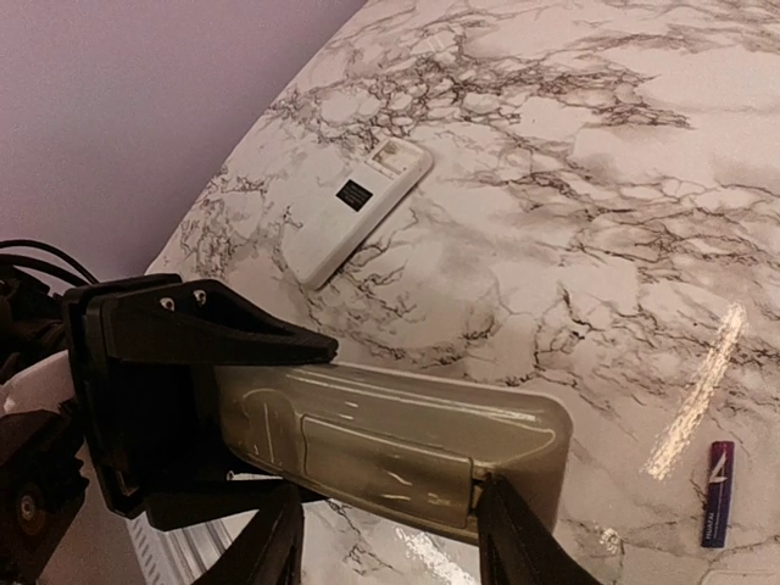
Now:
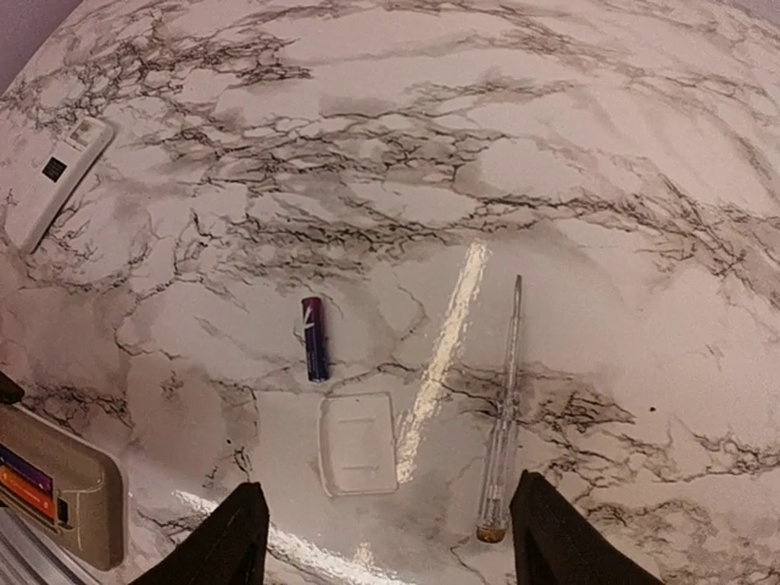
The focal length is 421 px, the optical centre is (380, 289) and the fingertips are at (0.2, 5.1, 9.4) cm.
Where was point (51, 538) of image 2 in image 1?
out of view
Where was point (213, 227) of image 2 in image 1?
[593, 314]
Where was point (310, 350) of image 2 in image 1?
[713, 510]
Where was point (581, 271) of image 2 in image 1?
out of view
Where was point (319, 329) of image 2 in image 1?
[729, 485]
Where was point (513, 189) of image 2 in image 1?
out of view
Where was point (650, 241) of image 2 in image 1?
out of view
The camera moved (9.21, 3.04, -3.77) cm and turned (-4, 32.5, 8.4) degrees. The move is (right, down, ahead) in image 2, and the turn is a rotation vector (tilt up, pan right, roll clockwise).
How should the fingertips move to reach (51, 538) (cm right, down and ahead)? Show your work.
In image 1: out of view, so can't triangulate
Depth by eye: about 10.7 cm
Right of the camera: about -12.6 cm
Down from the camera: about 9.5 cm
From the fingertips = (right, down, depth) - fingertips = (-12.6, 9.5, 10.7) - (0.2, 5.1, 9.4) = (-12.8, 4.4, 1.3) cm
Between the fingers? no
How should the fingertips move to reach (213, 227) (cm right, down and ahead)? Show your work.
In image 1: (593, 314)
Lens distortion: too large to triangulate
Depth by eye: about 25.0 cm
Right of the camera: about -10.5 cm
Down from the camera: about -3.9 cm
From the fingertips = (right, down, depth) - fingertips = (-10.5, -3.9, 25.0) - (0.2, 5.1, 9.4) = (-10.7, -9.0, 15.6) cm
Between the fingers? no
